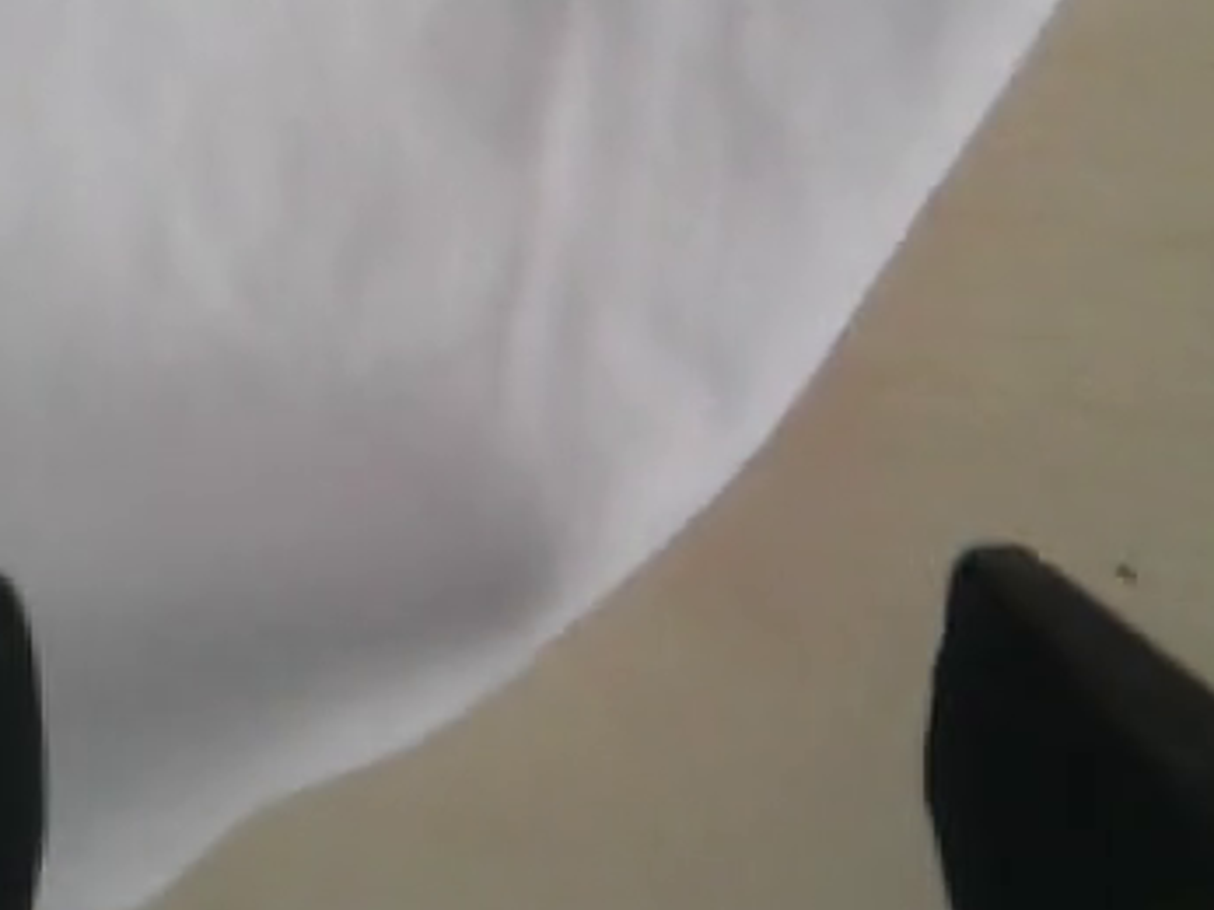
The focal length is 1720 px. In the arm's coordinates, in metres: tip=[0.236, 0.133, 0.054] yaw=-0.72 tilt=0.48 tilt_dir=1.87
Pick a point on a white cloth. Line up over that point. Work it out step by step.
White cloth: at (194, 43)
Spot straight below the gripper: (665, 551)
Offset right in the image: about -0.050 m
Offset up in the image: about 0.045 m
Image right, in the arm's axes = (cos(yaw), sin(yaw)) = (cos(-0.72), sin(-0.72)) = (0.752, -0.659)
Image up, in the arm's axes = (-sin(yaw), cos(yaw)) = (0.659, 0.752)
Move = offset right * image right + offset up * image up = -0.050 * (0.752, -0.659) + 0.045 * (0.659, 0.752) = (-0.008, 0.067) m
Target = tip + move = (0.236, 0.133) + (-0.008, 0.067) = (0.228, 0.200) m
Length of the move = sqrt((-0.008)^2 + 0.067^2) = 0.067 m
Lined up to begin with (within 0.02 m)? 0.067 >= 0.02, so no
